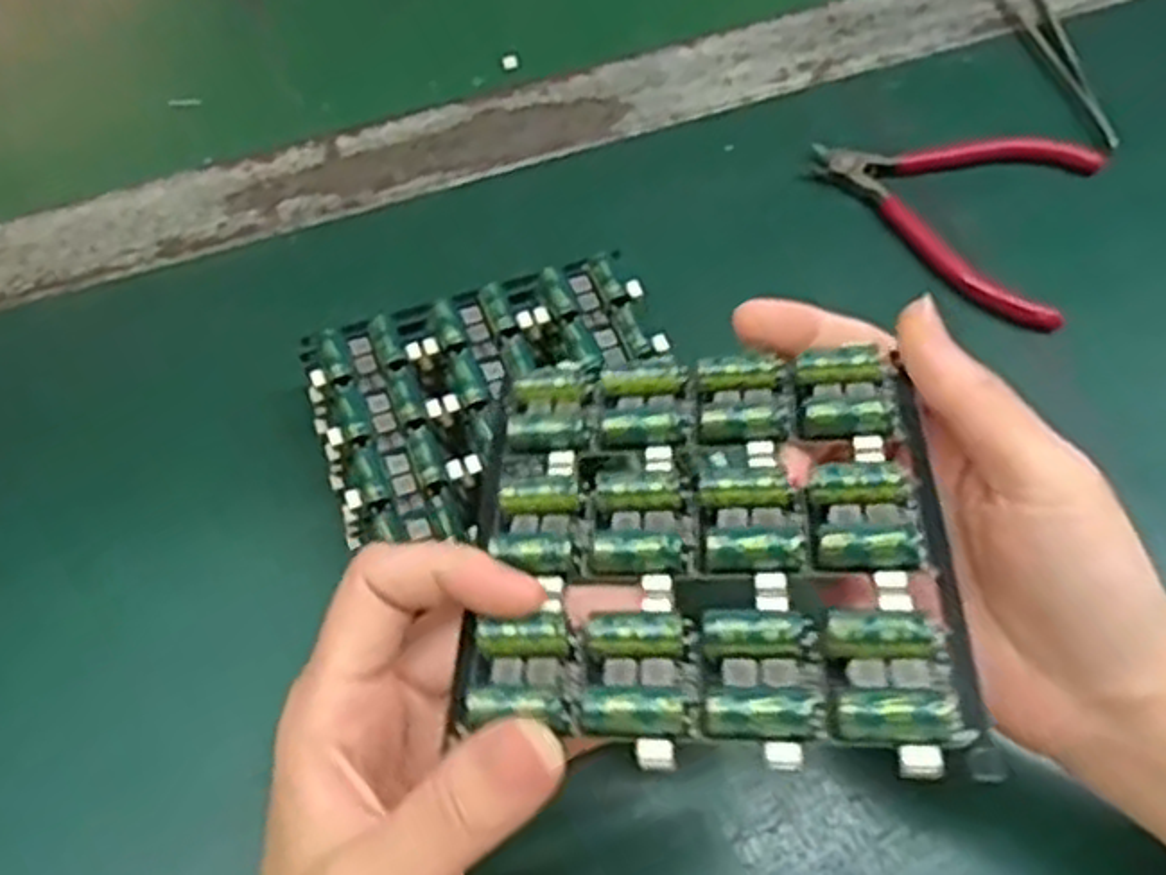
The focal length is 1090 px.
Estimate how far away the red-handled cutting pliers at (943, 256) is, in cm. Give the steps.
Edges: (811, 146), (1062, 325)
True size across the line of sight: about 12.7 cm
Size in pixels = sqrt((1062 - 811)^2 + (325 - 146)^2) = 308 px
Distance = focal length * true size / size in pixels = 1090 * 12.7 / 308 = 44.9 cm
